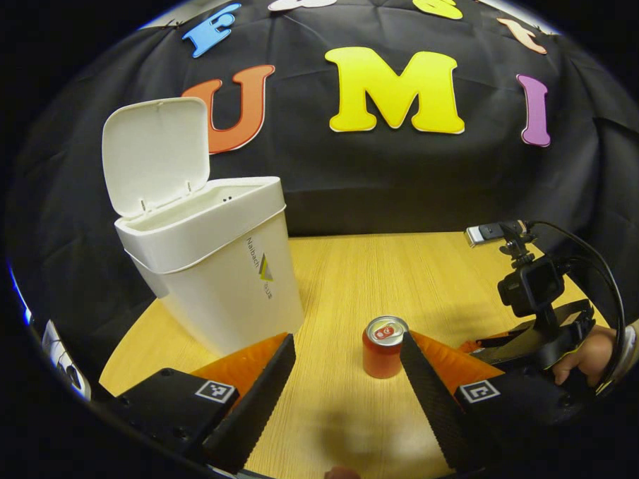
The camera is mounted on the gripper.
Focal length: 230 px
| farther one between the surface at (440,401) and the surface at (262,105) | The surface at (262,105) |
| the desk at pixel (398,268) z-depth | 50.2 centimeters |
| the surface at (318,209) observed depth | 59.0 centimeters |
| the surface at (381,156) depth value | 48.6 centimeters |
